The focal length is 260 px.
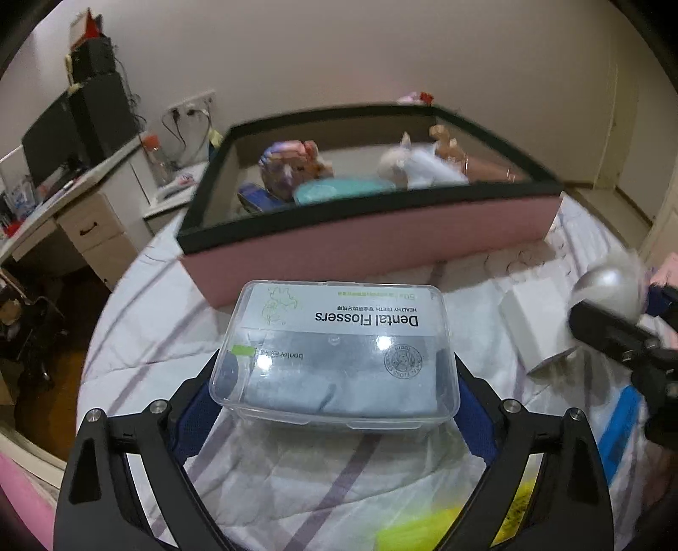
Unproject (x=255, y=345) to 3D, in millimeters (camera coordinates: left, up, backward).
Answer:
(28, -24, -91)

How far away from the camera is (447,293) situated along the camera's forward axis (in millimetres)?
148

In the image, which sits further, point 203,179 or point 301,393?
point 203,179

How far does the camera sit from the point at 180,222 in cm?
12.7

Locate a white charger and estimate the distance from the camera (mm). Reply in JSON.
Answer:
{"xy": [536, 313], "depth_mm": 112}

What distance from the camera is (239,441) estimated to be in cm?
10.0

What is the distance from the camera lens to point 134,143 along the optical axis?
75.4cm

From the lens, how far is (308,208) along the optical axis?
122mm

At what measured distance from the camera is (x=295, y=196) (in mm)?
171

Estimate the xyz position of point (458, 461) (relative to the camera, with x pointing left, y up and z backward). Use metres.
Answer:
(-0.056, -0.082, -0.085)

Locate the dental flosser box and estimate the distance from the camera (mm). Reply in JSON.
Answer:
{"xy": [339, 352], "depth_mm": 88}

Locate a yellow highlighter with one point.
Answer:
(417, 530)

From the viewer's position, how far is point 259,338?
93mm

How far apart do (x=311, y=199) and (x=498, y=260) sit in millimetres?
139

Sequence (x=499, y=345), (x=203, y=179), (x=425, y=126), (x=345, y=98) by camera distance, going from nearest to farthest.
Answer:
(x=499, y=345), (x=203, y=179), (x=425, y=126), (x=345, y=98)

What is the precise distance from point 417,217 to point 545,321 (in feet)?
0.313

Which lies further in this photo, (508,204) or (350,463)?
(508,204)

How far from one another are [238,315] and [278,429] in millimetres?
56

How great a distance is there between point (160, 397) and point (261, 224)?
0.370 ft

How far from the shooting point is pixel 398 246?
14.8 centimetres
